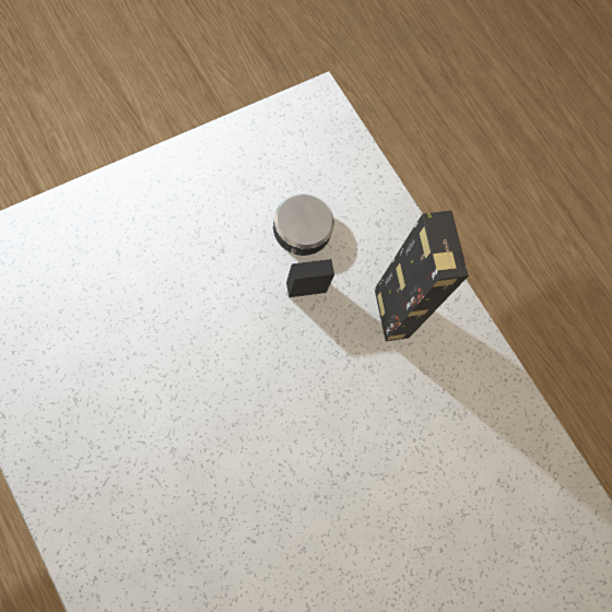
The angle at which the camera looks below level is 70 deg.
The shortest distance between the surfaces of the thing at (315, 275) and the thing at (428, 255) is 6.9 cm.
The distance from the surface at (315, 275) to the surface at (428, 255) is 19.8 cm.
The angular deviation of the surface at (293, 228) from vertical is 90 deg.
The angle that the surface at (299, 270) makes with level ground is 1 deg.
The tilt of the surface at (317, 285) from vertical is 0 deg.
